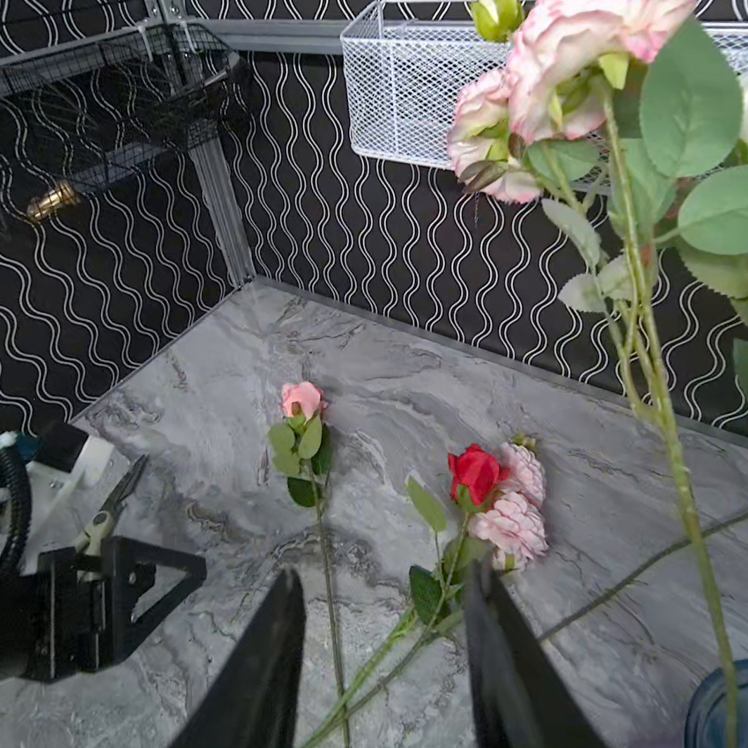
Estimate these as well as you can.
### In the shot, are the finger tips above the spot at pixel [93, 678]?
Yes.

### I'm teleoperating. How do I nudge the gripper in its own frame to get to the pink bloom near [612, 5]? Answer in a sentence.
I can touch the pink bloom near [612, 5] with my fingertips by moving 0.085 m right, 0.107 m up and 0.137 m forward.

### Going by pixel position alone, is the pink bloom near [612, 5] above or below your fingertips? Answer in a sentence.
The pink bloom near [612, 5] appears above the fingertips in the picture.

